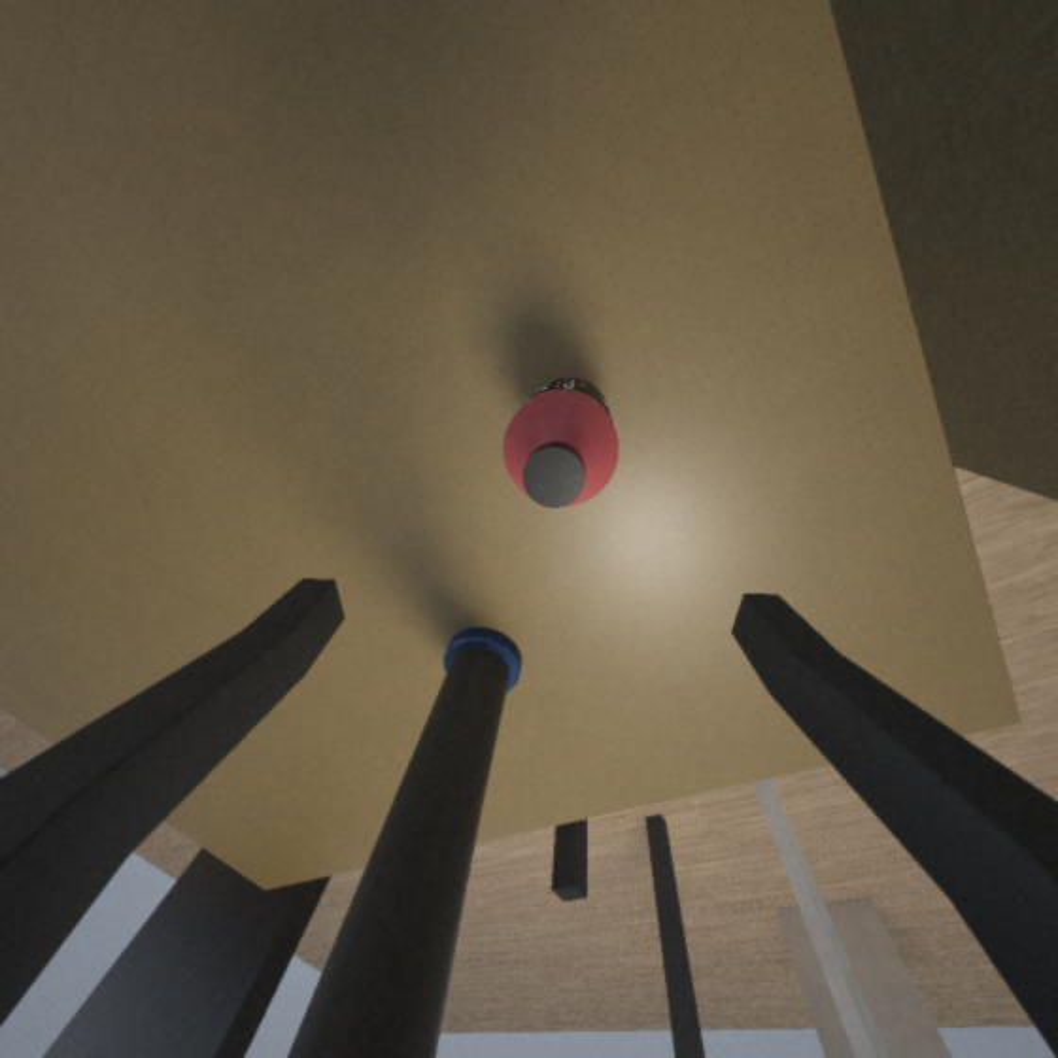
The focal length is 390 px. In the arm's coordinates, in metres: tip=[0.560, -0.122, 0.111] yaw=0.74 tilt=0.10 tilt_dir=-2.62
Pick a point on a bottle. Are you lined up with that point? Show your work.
Bottle: at (558, 461)
Spot straight below the gripper: (560, 482)
Gap right in the picture ≈ 0.000 m
Gap up in the picture ≈ 0.010 m
Picture right, in the arm's axes = (cos(yaw), sin(yaw)) = (cos(0.74), sin(0.74)) = (0.738, 0.674)
Picture up, in the arm's axes = (-sin(yaw), cos(yaw)) = (-0.674, 0.738)
Move = gap right · picture right + gap up · picture up = 0.000 · (0.738, 0.674) + 0.010 · (-0.674, 0.738) = (-0.007, 0.007) m
Goal = tip + move = (0.560, -0.122) + (-0.007, 0.007) = (0.553, -0.115) m
Length of the move = √((-0.007)² + 0.007²) = 0.010 m
Lined up (within 0.02 m)? 0.010 < 0.02, so yes
